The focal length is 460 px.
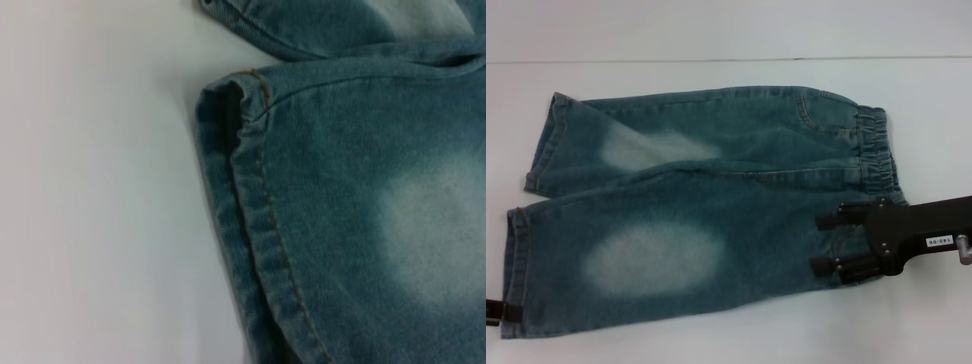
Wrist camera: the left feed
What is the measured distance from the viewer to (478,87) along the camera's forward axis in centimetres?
32.0

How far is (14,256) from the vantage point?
14.8cm

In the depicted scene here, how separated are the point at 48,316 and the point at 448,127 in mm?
256

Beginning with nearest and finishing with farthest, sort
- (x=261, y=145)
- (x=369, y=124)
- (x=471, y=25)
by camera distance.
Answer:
(x=261, y=145) → (x=369, y=124) → (x=471, y=25)

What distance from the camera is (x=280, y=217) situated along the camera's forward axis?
8.25 inches

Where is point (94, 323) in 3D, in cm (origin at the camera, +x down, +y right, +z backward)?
(4.7, -4.8, -15.8)

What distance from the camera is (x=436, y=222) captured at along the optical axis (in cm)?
27.9

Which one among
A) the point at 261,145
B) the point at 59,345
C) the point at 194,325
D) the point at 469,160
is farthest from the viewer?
the point at 469,160

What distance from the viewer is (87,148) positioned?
170 mm

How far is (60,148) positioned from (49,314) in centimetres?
5.7

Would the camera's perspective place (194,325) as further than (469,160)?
No

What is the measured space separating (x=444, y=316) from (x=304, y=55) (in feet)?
0.537

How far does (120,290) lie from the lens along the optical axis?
0.542ft

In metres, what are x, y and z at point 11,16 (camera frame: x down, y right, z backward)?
(-0.060, -0.080, -0.165)

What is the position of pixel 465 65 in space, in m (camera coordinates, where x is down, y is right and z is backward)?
(-0.073, 0.139, -0.286)

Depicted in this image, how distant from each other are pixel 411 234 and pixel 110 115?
177 mm

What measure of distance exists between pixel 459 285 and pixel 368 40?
15.6 cm

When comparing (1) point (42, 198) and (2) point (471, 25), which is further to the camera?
(2) point (471, 25)

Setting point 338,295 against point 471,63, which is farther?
point 471,63

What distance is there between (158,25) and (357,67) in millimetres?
103

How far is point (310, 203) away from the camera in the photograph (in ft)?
0.728

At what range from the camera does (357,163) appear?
245 millimetres

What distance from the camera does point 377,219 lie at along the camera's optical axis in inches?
9.75
